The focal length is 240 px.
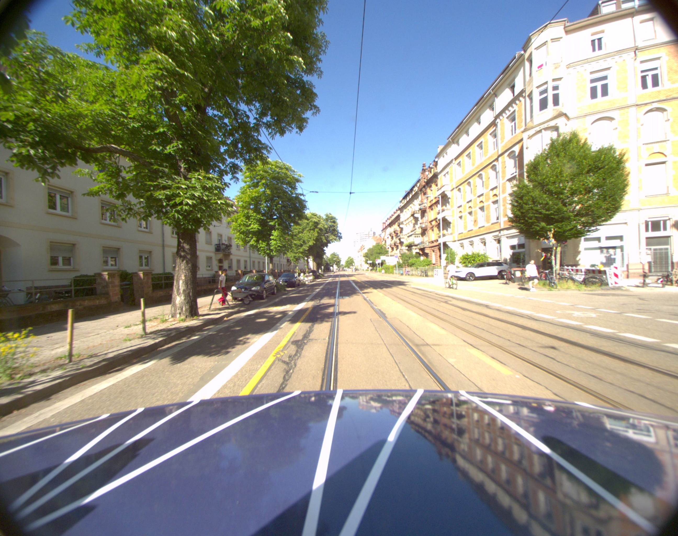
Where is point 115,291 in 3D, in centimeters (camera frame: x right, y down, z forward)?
(-916, 87, 971)

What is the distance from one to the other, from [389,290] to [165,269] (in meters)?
19.0

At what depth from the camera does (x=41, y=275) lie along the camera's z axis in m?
12.1

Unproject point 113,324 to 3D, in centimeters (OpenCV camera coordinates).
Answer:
(-740, 175, 775)

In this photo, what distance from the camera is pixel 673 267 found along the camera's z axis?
16746 mm

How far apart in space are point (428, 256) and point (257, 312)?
4286 centimetres

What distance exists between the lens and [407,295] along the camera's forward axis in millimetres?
12897

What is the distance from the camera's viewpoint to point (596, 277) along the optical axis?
1322 cm

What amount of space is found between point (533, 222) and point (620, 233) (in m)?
9.39

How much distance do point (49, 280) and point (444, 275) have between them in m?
28.9

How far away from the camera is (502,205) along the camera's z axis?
24200mm

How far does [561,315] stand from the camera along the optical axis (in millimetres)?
7186

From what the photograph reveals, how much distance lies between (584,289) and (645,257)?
10049mm

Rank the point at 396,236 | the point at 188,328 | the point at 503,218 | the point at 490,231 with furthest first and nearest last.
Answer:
1. the point at 396,236
2. the point at 490,231
3. the point at 503,218
4. the point at 188,328

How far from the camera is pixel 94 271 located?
1465cm

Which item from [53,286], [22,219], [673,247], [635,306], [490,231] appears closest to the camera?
[635,306]

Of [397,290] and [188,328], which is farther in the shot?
[397,290]

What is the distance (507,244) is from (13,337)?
31.3 metres

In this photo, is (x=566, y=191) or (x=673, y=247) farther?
(x=673, y=247)

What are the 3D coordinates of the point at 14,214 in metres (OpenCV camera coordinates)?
(-15.27, -2.63, 11.14)

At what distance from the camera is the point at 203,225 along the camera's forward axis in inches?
269

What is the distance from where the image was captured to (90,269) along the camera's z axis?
47.5ft

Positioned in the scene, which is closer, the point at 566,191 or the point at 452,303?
the point at 452,303
